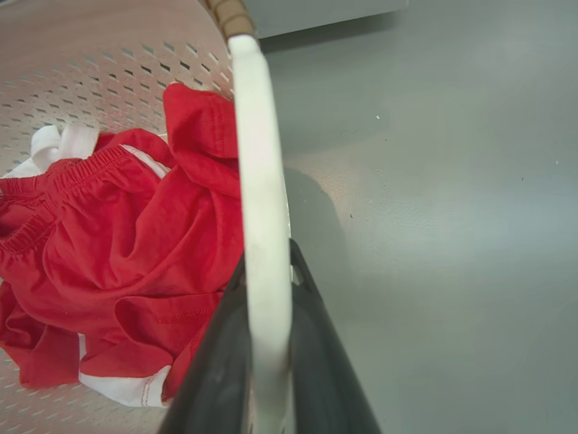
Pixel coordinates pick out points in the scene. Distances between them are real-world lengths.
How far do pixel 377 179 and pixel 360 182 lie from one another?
0.038 ft

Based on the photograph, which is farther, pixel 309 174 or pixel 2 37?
pixel 309 174

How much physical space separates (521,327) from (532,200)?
0.282 feet

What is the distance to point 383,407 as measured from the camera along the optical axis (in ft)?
0.665

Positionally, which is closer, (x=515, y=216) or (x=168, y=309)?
(x=168, y=309)

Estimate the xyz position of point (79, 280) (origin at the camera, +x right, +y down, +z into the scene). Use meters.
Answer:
(-0.139, 0.042, 0.189)

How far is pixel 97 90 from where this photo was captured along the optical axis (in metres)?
0.193

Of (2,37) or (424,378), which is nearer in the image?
(2,37)

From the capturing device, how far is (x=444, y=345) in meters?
0.199

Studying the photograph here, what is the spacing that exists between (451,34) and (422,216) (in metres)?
0.133

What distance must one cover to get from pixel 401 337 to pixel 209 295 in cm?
13.6

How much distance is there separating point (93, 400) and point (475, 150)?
32.5cm

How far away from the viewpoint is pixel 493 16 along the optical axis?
0.710ft

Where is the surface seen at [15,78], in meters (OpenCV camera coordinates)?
(-0.169, -0.086, 0.180)

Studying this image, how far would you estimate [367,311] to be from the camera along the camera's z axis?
21.4cm

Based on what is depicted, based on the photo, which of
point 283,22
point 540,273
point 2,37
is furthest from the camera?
point 283,22

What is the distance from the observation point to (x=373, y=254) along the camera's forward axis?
0.218 metres

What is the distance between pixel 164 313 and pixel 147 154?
4.12 inches

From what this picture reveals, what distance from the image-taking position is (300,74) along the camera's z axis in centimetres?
24.3

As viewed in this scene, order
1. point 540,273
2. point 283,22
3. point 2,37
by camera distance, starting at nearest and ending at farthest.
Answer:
1. point 2,37
2. point 540,273
3. point 283,22

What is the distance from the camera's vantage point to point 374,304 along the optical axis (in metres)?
0.214

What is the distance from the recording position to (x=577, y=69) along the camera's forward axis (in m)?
0.202

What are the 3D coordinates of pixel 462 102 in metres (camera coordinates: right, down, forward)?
(0.122, -0.081, 0.216)
